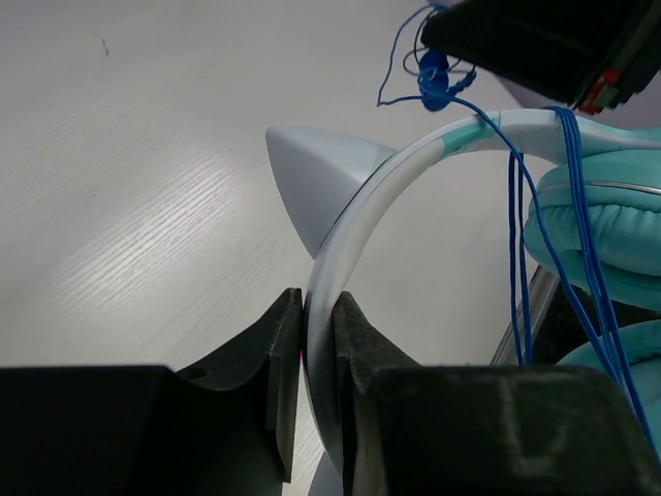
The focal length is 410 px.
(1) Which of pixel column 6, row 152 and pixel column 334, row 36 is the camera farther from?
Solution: Pixel column 334, row 36.
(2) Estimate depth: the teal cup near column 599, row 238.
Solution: ~14 cm.
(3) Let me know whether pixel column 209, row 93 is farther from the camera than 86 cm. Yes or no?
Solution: No.
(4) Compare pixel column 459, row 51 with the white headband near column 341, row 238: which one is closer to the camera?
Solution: The white headband near column 341, row 238.
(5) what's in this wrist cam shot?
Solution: A black gripper is holding the white band of a cat-ear style headset with teal ear cushions and a blue cord, over a plain pale surface.
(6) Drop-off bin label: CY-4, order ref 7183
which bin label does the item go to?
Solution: CY-4
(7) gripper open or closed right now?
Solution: Closed on the band
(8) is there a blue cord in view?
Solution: Yes
